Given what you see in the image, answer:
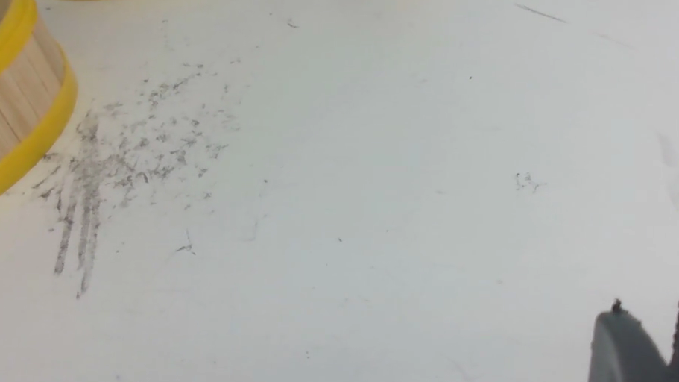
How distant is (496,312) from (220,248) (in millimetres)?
133

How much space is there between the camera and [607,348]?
95 mm

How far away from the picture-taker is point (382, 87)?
0.393m

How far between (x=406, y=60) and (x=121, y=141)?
6.81 inches

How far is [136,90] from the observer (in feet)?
1.437

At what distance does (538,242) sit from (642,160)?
2.78 inches

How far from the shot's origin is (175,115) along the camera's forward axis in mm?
411

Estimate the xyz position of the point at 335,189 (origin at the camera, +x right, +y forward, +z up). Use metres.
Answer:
(-0.002, 0.338, 0.001)

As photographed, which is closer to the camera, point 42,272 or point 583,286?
point 583,286

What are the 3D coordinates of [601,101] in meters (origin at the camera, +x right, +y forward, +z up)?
(0.137, 0.348, 0.047)

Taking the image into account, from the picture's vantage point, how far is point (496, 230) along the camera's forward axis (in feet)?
0.977

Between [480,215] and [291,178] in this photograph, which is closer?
[480,215]

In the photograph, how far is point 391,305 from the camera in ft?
0.919

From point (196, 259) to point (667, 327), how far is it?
205mm

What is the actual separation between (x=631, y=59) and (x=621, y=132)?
0.213ft

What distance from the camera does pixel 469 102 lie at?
1.211ft

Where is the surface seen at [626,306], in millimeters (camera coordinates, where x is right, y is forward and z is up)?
(112, 257, -45)

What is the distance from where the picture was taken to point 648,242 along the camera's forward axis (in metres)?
0.276

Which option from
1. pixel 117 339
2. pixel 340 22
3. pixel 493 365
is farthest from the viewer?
pixel 340 22

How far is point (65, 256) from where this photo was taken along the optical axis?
0.340m

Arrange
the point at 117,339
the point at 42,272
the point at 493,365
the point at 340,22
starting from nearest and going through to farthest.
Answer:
the point at 493,365 < the point at 117,339 < the point at 42,272 < the point at 340,22

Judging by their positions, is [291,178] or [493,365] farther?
[291,178]

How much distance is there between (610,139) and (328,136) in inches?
5.76
